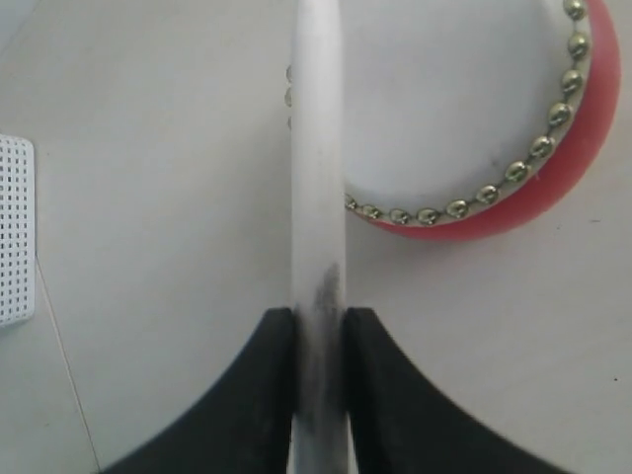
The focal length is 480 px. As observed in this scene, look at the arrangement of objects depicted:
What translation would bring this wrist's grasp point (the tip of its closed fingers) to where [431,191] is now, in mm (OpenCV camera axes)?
(43, -41, 66)

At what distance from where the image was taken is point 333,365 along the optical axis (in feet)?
0.361

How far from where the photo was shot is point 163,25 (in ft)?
1.379

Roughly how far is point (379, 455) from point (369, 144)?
143 millimetres

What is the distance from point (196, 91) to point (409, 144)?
25.9 cm

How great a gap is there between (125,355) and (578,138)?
0.405m

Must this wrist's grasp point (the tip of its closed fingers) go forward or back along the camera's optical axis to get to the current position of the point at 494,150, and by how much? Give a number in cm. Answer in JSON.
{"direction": "forward", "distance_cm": 5.4}

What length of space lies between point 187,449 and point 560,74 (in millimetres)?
162

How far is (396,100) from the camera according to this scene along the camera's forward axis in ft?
0.630

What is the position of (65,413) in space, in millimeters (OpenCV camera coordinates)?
(-249, 199, 492)

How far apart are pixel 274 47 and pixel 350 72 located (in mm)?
172

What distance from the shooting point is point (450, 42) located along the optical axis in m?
0.181

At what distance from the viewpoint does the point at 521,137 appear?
171 mm

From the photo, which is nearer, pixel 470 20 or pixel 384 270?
pixel 470 20

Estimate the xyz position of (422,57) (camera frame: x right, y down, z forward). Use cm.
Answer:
(4.1, -6.0, 18.7)

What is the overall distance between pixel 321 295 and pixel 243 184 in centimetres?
26.8

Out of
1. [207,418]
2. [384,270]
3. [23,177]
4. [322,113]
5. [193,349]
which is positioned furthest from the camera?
[23,177]

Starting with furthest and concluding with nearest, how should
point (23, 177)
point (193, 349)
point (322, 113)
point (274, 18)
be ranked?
1. point (23, 177)
2. point (193, 349)
3. point (274, 18)
4. point (322, 113)

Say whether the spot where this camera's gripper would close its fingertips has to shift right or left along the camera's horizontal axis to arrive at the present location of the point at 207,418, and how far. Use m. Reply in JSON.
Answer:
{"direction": "left", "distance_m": 0.017}

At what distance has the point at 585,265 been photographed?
0.250m

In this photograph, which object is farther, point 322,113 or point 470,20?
point 470,20

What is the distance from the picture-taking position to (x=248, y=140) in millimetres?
369

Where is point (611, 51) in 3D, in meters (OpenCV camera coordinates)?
(0.112, -0.061, 0.185)

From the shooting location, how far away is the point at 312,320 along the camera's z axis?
0.367 feet

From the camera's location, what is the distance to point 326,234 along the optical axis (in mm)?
115

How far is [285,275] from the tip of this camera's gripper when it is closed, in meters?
0.230

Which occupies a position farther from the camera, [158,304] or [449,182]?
[158,304]
